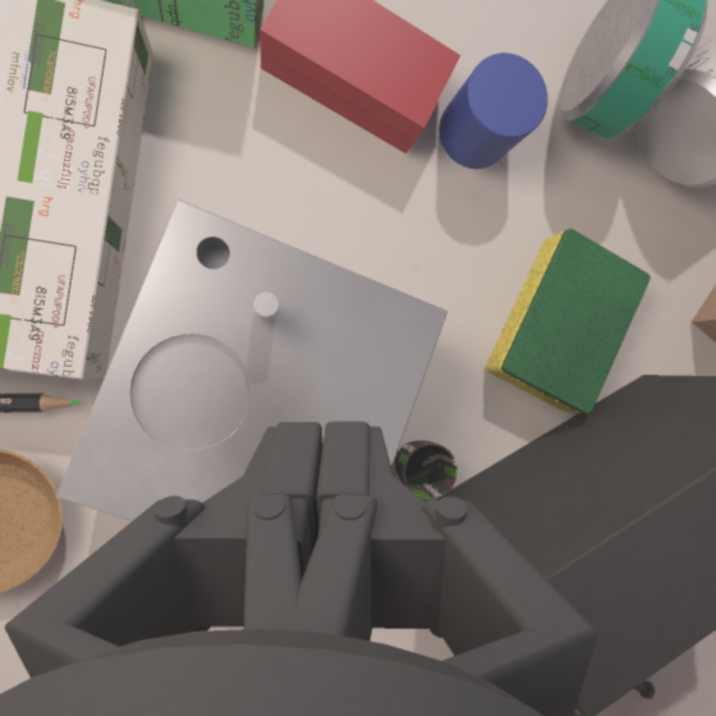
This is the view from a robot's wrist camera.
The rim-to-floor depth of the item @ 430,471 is 26 millimeters.
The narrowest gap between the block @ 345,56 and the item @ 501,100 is 9 millimeters.
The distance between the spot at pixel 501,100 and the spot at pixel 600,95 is 54 millimeters.
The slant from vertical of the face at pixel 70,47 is 90°.
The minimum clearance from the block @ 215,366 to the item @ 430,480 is 21 millimeters.
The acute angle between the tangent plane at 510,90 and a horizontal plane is 0°.
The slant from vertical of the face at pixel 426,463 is 90°.
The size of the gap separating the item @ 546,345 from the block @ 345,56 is 103 millimeters.
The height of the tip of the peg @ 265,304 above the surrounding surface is 25 millimeters.
